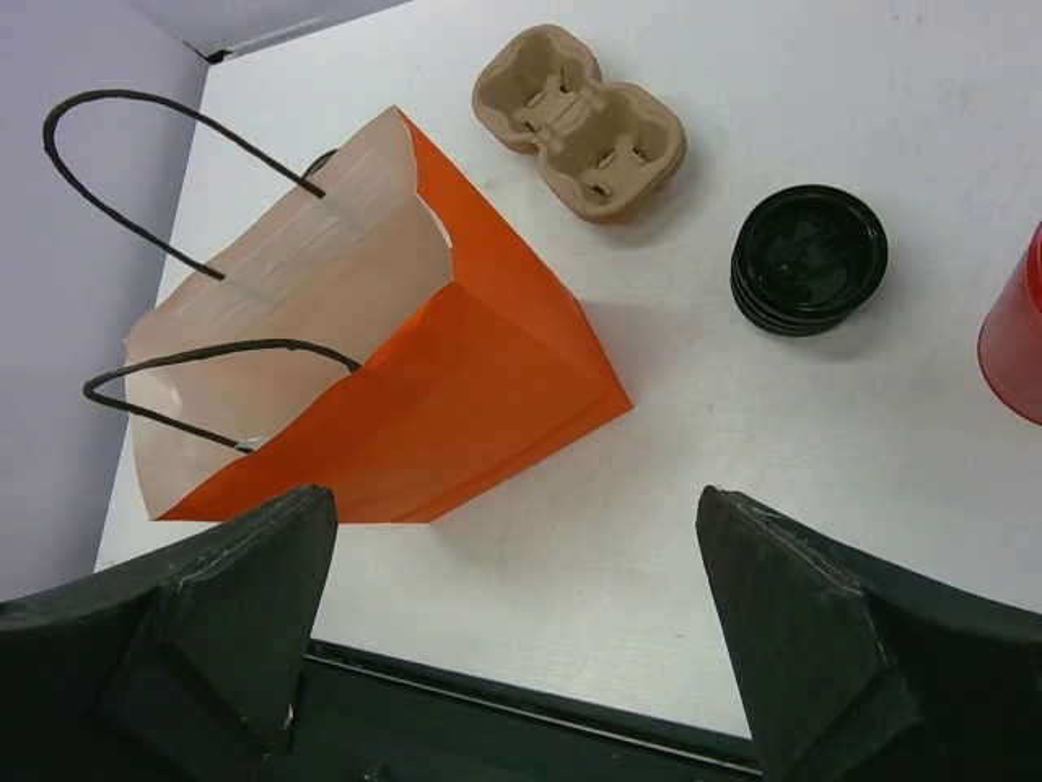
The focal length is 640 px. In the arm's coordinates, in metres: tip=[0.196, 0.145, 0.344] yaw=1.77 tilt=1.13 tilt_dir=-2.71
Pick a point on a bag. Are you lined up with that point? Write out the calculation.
Bag: at (334, 329)
Going straight down, the gripper lands at: (724, 509)
Error right in the image ≈ -0.228 m
Error up in the image ≈ 0.118 m
Image right, in the arm's axes = (cos(yaw), sin(yaw)) = (cos(1.77), sin(1.77)) = (-0.198, 0.980)
Image up, in the arm's axes = (-sin(yaw), cos(yaw)) = (-0.980, -0.198)
Move = error right × image right + error up × image up = -0.228 × (-0.198, 0.980) + 0.118 × (-0.980, -0.198) = (-0.070, -0.247) m
Goal = tip + move = (0.196, 0.145) + (-0.070, -0.247) = (0.126, -0.102) m
Distance to move = √((-0.070)² + (-0.247)²) = 0.257 m
Lined up (within 0.02 m)? 0.257 ≥ 0.02, so no
